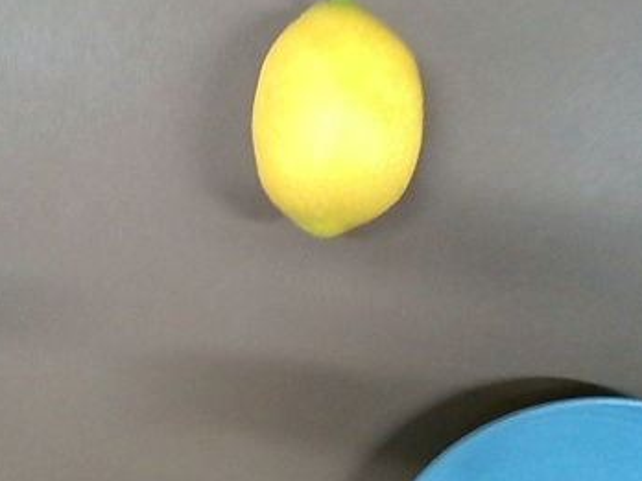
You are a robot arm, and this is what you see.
The lemon at (338, 98) is approximately 7.2cm in width.
The distance from the camera to the lemon at (338, 98) comes out to 24.4cm.
